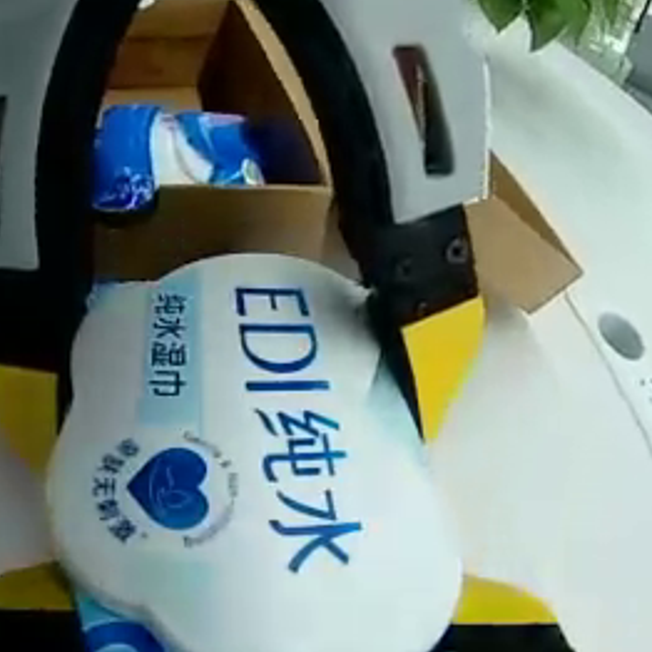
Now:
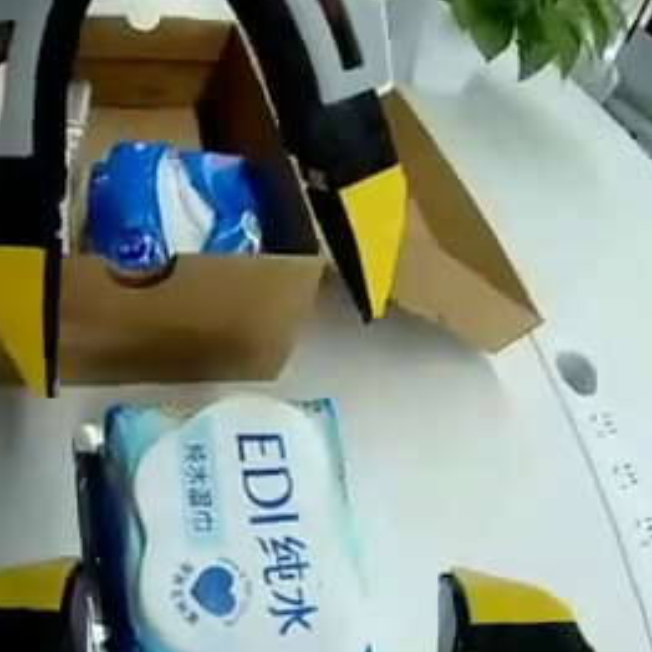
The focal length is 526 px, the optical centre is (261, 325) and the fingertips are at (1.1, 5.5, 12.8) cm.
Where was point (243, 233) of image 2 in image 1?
[243, 179]
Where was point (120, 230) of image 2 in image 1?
[108, 183]
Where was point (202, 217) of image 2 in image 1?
[199, 171]
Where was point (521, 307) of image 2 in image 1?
[556, 252]
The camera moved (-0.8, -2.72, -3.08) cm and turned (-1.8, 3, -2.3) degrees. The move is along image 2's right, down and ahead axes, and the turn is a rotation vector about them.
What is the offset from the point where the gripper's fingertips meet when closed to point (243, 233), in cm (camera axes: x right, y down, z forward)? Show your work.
In image 1: (243, 179)
Lens distortion: small
With the camera's turn undone = (243, 179) rotated by (1.8, -3, 2.3) degrees = (221, 159)
Parallax in y = 159 - 233 = -74 px
Pixels from centre = 159 - 325 = -166 px
Depth = (focal length · move down - pixels from centre · move ahead) / parallax = (526 · (-2.72) - (-166) · (-3.08)) / (-74) = (-1430.72 - 511.28) / (-74) = -1942 / (-74) = 26.2 cm
Right of the camera = (x - centre x) · depth / focal length = (243 - 261) · 26.2 / 526 = -0.9 cm
Down from the camera = (y - centre y) · depth / focal length = (233 - 325) · 26.2 / 526 = -4.6 cm
From the fingertips = (right, down, depth) - fingertips = (-0.9, -4.6, 26.2) - (1.1, 5.5, 12.8) = (-2.0, -10.1, 13.4) cm
If I closed now, would that point be between the fingertips? no
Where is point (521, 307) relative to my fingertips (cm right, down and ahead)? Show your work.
In image 1: (556, 252)
Lens distortion: too large to triangulate
Estimated depth ≈ 26.1 cm
Right of the camera ≈ 14.1 cm
Down from the camera ≈ -1.0 cm
From the fingertips = (right, down, depth) - fingertips = (14.1, -1.0, 26.1) - (1.1, 5.5, 12.8) = (13.0, -6.5, 13.3) cm
If I closed now, would that point be between the fingertips? no
